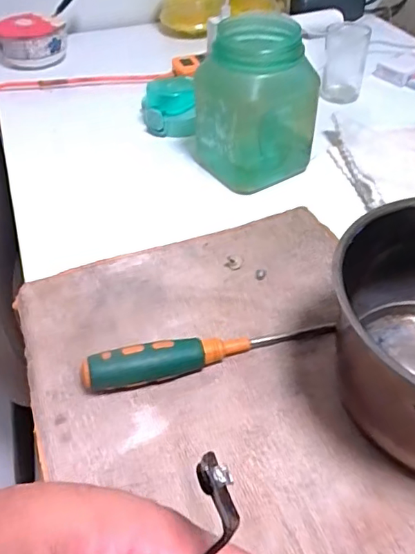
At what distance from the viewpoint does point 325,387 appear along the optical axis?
37.7cm

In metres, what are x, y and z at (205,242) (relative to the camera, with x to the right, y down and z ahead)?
(-0.002, -0.033, 0.490)

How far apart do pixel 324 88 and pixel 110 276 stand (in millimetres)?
445

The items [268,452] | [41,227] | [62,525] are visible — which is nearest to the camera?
[62,525]

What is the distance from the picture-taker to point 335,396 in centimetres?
37.2

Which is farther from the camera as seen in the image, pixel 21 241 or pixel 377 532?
pixel 21 241

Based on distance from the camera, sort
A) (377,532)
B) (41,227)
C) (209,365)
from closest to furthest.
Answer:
(377,532), (209,365), (41,227)

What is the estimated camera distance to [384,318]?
1.364 ft

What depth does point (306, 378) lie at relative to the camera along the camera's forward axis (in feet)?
1.250

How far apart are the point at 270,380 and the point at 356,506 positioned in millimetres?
100

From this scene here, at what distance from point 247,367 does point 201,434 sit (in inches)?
2.51

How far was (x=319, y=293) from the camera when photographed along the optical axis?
0.441 meters

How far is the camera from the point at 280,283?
0.450 m

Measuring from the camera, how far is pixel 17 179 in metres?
0.861

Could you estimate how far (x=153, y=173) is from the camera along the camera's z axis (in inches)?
35.57

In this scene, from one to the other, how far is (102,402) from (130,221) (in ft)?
2.057

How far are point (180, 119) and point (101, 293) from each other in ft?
0.897

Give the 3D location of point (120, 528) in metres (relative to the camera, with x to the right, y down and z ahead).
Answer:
(-0.026, 0.076, 0.160)

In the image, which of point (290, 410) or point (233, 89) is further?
point (233, 89)

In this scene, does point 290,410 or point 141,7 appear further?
point 141,7

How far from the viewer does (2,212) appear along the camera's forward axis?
910mm

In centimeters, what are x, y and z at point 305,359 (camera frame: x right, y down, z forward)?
(7.4, 6.2, 39.2)

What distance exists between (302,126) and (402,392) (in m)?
0.339
